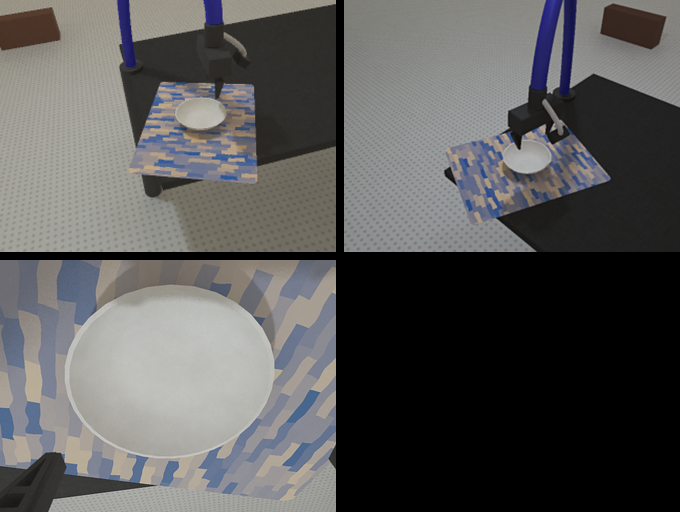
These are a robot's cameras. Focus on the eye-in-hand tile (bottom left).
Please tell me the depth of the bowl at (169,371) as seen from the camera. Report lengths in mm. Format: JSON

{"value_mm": 197}

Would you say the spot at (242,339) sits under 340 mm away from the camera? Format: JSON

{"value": true}

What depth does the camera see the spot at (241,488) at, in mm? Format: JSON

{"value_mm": 307}

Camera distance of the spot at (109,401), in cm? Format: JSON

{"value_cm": 20.0}

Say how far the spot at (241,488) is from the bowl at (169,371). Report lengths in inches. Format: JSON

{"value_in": 8.0}

